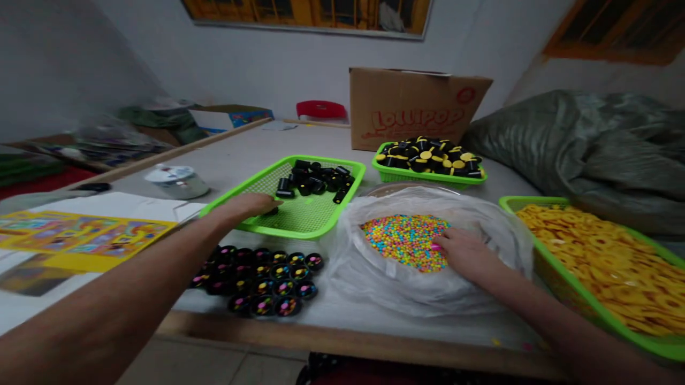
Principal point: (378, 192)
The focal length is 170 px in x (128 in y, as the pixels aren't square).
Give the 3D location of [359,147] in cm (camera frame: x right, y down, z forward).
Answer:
(-9.1, -28.2, 80.5)

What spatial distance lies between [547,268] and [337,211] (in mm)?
423

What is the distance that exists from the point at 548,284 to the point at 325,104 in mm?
1941

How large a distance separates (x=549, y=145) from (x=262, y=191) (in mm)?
867

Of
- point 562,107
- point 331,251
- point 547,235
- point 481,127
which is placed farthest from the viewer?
point 481,127

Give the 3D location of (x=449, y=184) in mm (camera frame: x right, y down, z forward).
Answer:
(213, -33, 519)

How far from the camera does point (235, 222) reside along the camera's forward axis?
27.6 cm

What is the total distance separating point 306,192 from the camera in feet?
1.624

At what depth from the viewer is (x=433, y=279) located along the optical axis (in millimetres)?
251

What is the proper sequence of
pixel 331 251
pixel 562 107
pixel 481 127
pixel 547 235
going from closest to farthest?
pixel 331 251 < pixel 547 235 < pixel 562 107 < pixel 481 127

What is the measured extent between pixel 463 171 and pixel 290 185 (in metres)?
0.506

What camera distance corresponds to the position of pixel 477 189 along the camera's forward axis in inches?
22.04

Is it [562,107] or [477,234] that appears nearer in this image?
[477,234]

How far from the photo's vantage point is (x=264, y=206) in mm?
335

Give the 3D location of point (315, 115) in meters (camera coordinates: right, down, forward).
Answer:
(-0.580, -0.947, 1.585)

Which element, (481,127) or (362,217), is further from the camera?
(481,127)

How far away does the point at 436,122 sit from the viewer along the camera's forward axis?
0.662 metres

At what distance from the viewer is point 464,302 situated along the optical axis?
0.823 ft

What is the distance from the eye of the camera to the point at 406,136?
28.44 inches

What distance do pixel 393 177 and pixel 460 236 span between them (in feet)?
1.064

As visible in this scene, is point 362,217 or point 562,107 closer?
point 362,217

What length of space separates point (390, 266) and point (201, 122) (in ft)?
6.427

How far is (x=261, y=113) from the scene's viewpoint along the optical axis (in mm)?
1375
